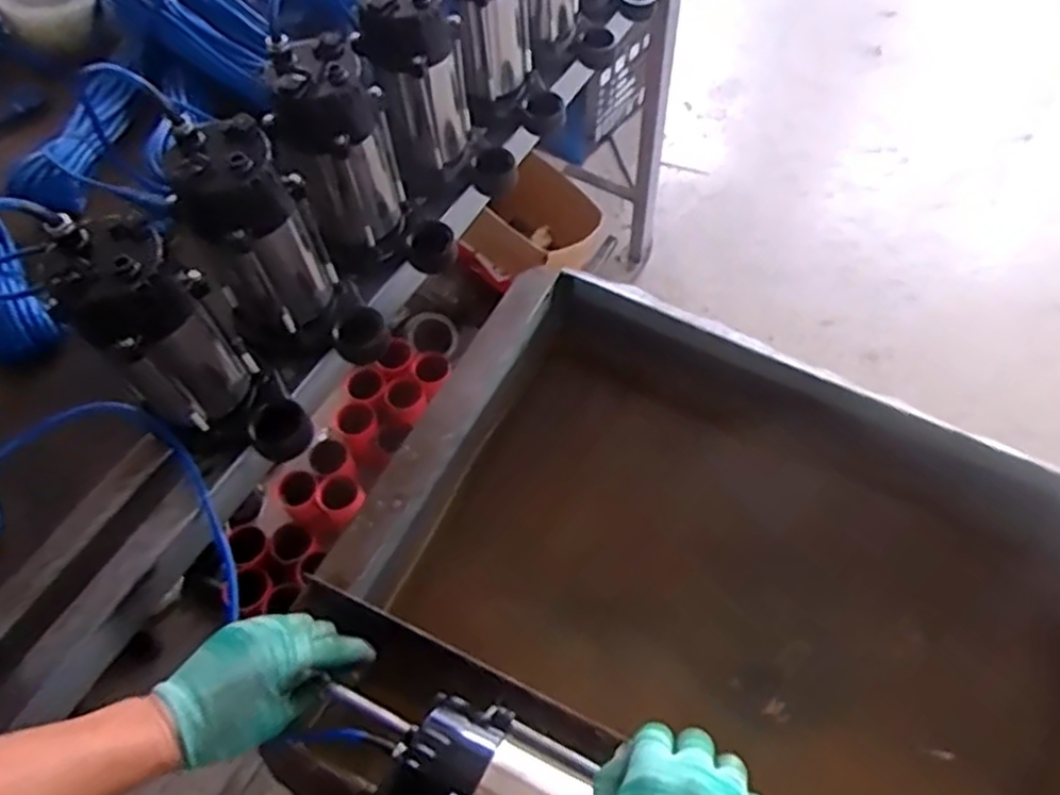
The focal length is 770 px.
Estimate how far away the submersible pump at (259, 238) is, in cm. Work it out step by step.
Endpoints: (197, 124), (352, 361)
Actual size ≈ 26.6 cm
Size in the image = √((352 - 197)² + (361 - 124)²) = 283 px
Distance from the camera = focal length × actual size / size in the image = 770 × 26.6 / 283 = 72.4 cm
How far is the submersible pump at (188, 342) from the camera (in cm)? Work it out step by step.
Endpoints: (58, 217), (292, 460)
Actual size ≈ 29.7 cm
Size in the image = √((292 - 58)² + (460 - 217)²) = 337 px
Distance from the camera = focal length × actual size / size in the image = 770 × 29.7 / 337 = 67.9 cm
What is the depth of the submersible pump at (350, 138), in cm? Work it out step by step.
Endpoints: (306, 38), (370, 271)
Actual size ≈ 24.7 cm
Size in the image = √((370 - 306)² + (271 - 38)²) = 242 px
Distance from the camera = focal length × actual size / size in the image = 770 × 24.7 / 242 = 78.6 cm
